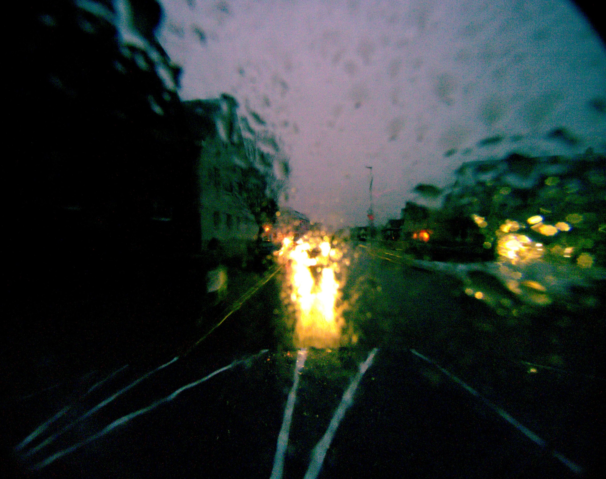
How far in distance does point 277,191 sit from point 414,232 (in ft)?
198

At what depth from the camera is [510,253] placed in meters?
14.7

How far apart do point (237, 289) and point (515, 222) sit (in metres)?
31.1

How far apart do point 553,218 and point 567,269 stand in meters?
16.0

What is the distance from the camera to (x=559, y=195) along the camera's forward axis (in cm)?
1920

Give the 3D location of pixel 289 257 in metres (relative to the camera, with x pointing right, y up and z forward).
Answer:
(-1.36, -1.43, 19.72)

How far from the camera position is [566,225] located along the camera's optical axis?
19148mm

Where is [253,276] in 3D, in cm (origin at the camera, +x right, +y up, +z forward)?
(-231, -156, 969)

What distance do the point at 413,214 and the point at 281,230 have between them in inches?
1687

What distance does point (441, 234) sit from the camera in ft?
163

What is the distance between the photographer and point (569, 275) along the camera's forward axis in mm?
8230

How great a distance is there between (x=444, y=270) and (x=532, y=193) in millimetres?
21561

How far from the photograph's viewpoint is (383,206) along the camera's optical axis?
68.6 feet

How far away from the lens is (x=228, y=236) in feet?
52.0

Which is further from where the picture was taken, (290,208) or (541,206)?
(290,208)

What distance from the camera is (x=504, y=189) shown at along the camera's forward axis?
89.2 feet

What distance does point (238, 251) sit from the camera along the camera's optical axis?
17796mm

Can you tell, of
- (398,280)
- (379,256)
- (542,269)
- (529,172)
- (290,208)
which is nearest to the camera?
(398,280)

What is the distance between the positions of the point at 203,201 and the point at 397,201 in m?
16.7

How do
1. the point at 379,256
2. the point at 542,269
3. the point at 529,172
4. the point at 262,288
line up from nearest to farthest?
the point at 262,288 < the point at 542,269 < the point at 379,256 < the point at 529,172

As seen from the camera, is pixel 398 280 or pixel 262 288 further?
pixel 398 280

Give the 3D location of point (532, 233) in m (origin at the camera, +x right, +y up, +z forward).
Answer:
(23.33, 0.85, 21.78)

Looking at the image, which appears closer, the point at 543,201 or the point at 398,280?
the point at 398,280
